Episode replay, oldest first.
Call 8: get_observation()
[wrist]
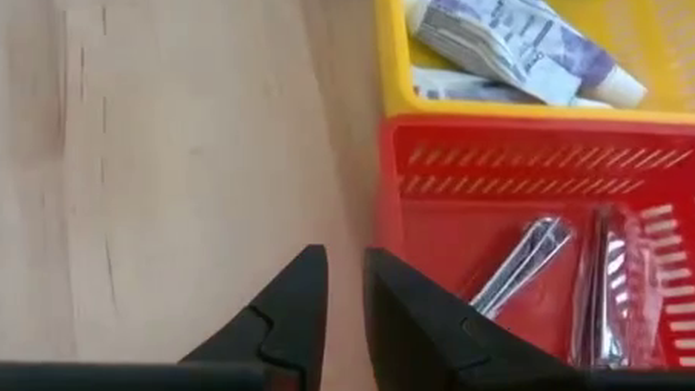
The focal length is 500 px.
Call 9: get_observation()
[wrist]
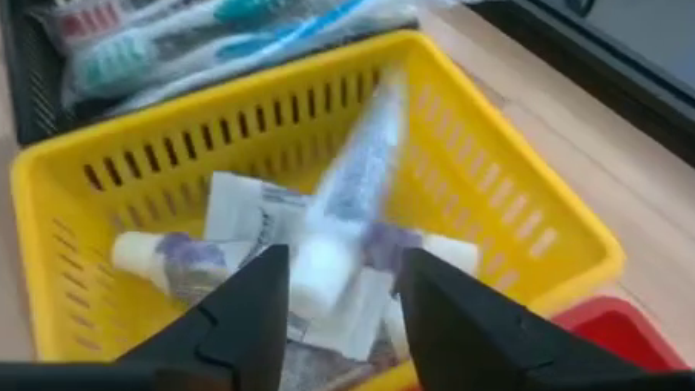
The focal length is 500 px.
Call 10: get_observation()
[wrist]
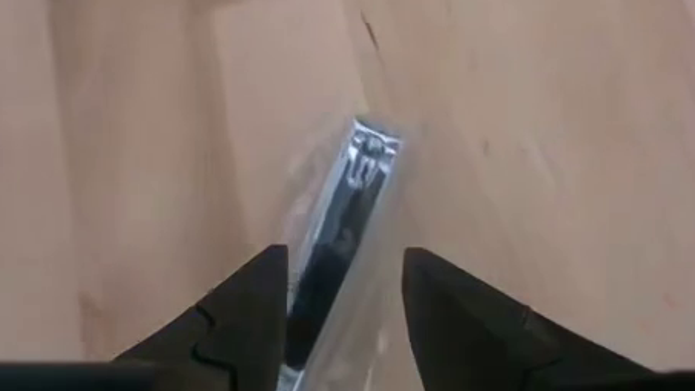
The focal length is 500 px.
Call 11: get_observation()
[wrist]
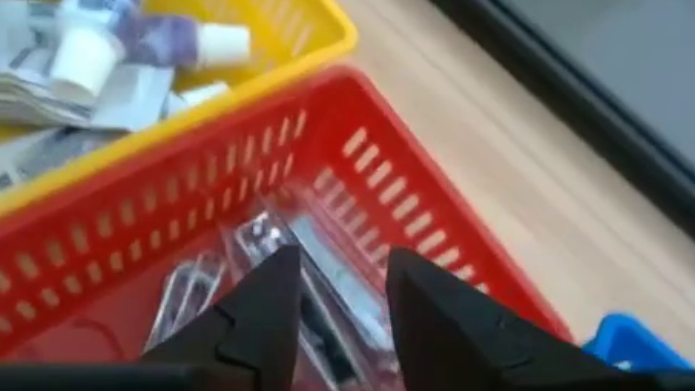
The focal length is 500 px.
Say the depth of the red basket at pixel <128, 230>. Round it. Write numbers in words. Fourteen centimetres.
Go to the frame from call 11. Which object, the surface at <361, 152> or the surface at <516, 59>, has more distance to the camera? The surface at <516, 59>.
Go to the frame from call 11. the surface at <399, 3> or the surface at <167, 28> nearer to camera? The surface at <167, 28>.
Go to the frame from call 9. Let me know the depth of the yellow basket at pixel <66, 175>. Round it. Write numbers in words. Sixteen centimetres.
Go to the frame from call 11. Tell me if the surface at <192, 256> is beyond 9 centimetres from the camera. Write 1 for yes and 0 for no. 1
